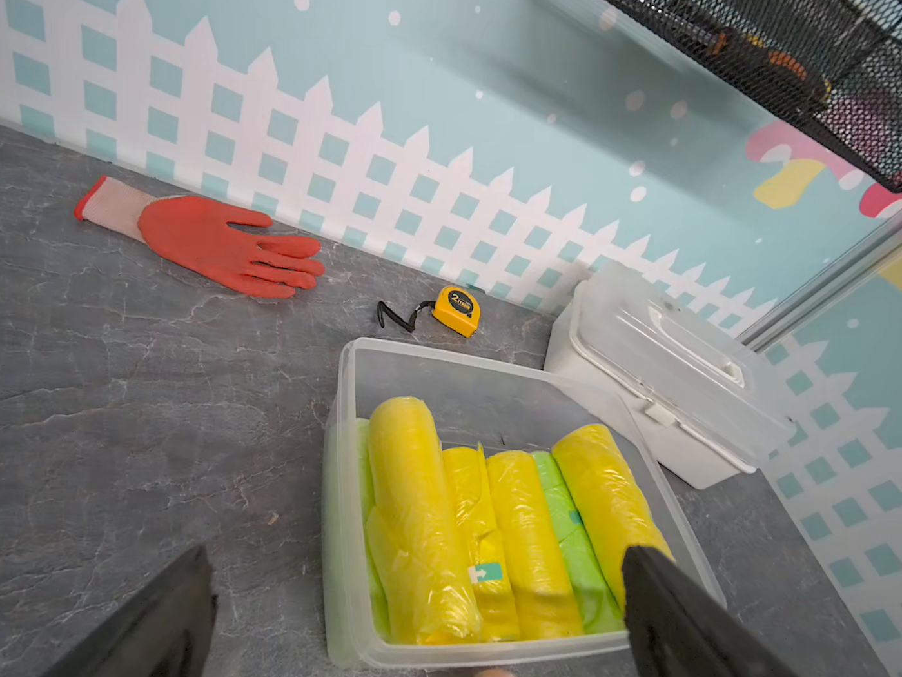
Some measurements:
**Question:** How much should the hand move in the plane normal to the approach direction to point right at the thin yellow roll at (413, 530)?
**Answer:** right: 0.1 cm, down: 12.0 cm

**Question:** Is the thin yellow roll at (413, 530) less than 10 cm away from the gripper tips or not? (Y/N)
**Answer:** N

